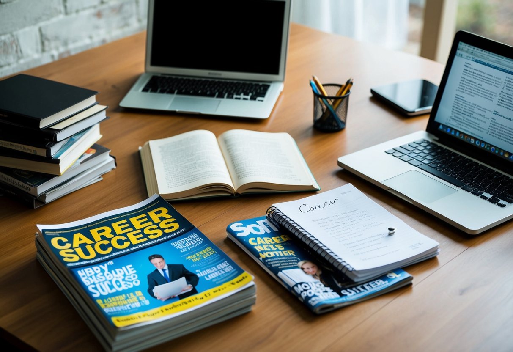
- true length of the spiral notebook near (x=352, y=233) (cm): 27
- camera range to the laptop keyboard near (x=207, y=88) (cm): 167
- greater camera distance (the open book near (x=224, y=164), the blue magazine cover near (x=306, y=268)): open book
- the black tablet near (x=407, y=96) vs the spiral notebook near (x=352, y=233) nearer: spiral notebook
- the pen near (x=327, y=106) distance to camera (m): 1.52
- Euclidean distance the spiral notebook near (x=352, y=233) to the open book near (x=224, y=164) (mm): 281
